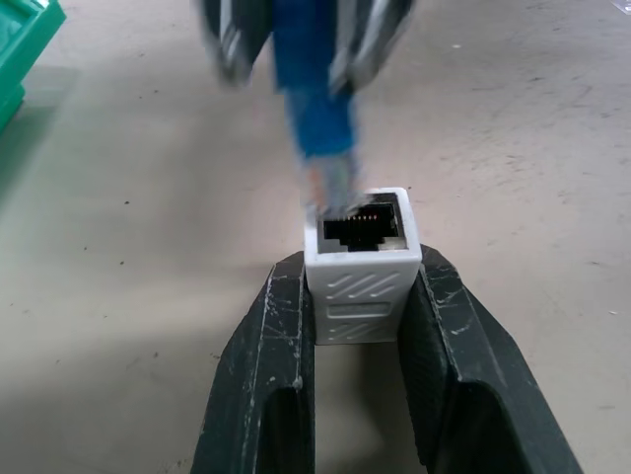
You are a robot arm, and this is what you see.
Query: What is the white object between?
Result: The two black gripper jaws
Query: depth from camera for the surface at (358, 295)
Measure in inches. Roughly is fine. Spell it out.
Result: three inches
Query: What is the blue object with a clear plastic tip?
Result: A network cable plug
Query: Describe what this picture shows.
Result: Black gripper jaws hold a white network coupler above a pale surface while a blurry blue cable plug is held just above its socket by another gripper, with part of a green object at the top left.
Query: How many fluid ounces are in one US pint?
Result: There are 16 US fluid ounces in one US pint.
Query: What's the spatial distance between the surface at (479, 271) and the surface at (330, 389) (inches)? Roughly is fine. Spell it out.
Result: two inches
